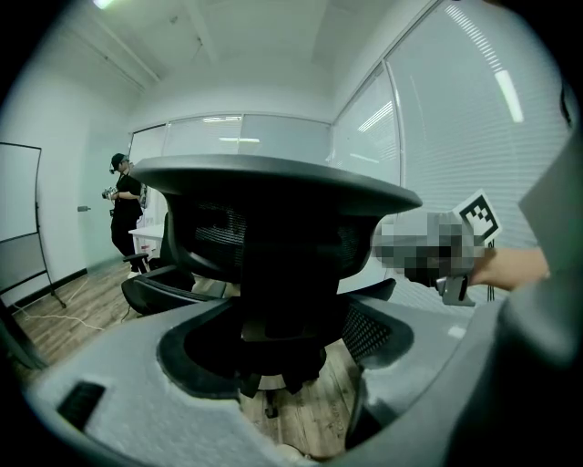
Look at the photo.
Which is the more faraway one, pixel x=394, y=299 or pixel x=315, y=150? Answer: Pixel x=315, y=150.
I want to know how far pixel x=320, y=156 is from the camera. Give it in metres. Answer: ~1.77 m.
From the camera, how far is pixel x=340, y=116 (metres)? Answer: ~1.44 m.
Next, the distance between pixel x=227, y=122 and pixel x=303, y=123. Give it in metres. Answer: ~1.08 m.
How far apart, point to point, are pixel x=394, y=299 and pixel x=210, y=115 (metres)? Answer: ~2.86 m.
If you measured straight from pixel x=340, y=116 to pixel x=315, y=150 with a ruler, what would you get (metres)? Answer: ~0.58 m.
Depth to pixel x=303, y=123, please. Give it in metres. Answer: ~1.66 m.
